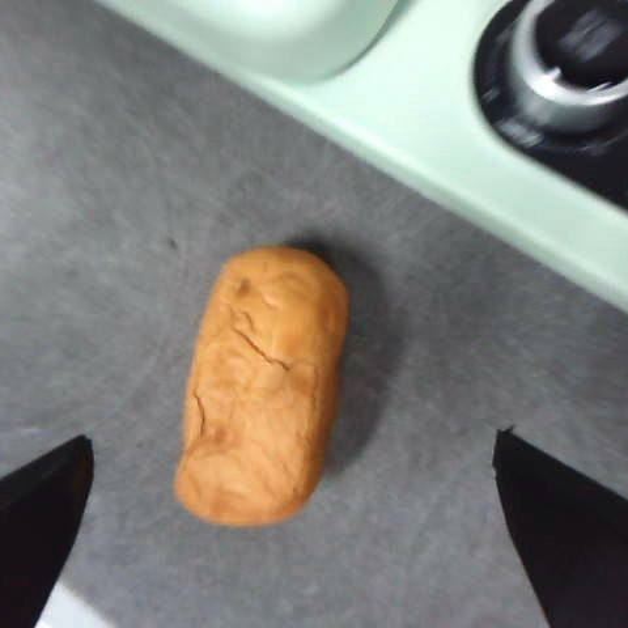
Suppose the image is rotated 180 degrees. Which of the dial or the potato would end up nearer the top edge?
the potato
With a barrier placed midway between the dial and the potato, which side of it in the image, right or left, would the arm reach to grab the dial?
right
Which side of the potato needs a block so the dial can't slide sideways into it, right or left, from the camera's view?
right
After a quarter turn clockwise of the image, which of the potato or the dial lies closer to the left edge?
the potato
